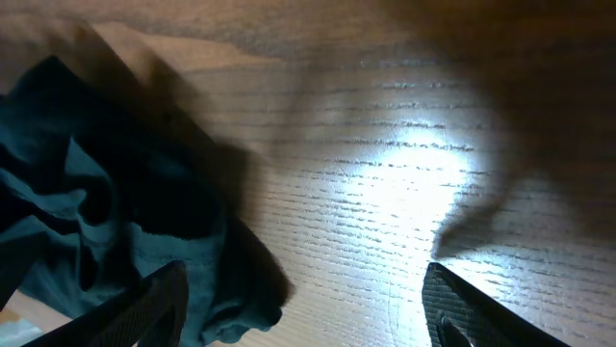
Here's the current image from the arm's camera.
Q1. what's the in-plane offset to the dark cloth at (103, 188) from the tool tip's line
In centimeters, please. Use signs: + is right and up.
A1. -7.7, +1.6

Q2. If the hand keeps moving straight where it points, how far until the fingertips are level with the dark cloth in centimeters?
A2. 3.3

